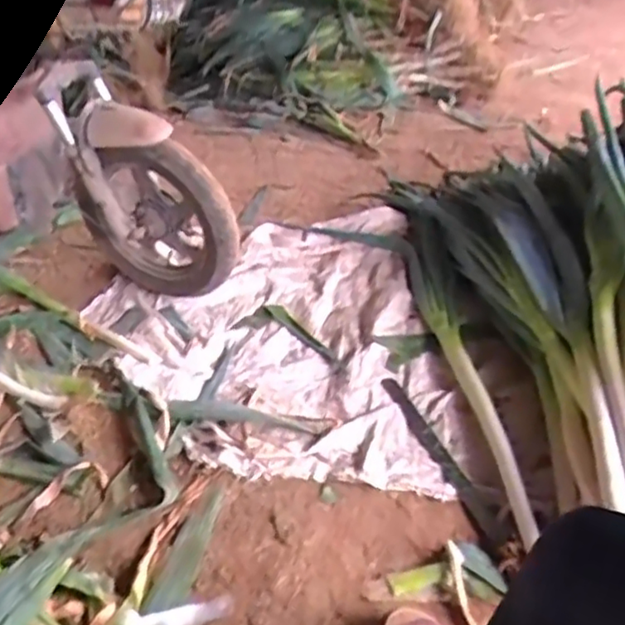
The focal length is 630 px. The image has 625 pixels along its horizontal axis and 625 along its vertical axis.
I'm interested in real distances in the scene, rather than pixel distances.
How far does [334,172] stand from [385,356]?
0.758 metres

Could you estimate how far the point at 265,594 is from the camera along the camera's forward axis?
814mm

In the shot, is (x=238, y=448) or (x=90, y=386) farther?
(x=90, y=386)

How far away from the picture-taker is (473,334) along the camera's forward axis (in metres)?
1.176

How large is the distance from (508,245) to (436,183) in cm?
50.8

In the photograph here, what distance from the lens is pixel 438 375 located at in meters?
1.088

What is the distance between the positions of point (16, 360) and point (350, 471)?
672 mm

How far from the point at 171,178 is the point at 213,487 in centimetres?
54.7

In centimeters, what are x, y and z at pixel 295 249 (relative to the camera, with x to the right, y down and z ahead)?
(-3.8, -14.0, 141.6)

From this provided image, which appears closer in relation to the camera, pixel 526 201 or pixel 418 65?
pixel 526 201

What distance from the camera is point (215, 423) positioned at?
40.46 inches

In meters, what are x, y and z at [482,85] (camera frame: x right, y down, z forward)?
(0.562, -0.752, 2.104)

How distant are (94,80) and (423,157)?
3.029 ft

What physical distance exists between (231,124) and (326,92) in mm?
334

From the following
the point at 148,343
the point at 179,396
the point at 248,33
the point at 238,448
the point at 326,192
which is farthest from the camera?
the point at 248,33

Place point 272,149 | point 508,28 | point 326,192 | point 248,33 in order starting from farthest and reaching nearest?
point 508,28
point 248,33
point 272,149
point 326,192

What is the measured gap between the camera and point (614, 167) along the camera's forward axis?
1111mm

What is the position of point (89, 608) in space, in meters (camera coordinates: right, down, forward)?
(-0.277, 0.368, 0.788)

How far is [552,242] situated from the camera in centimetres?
113.0

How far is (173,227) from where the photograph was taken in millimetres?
1249

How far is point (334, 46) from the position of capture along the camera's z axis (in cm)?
218.2

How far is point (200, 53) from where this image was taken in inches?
91.41

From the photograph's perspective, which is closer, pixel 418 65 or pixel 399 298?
pixel 399 298
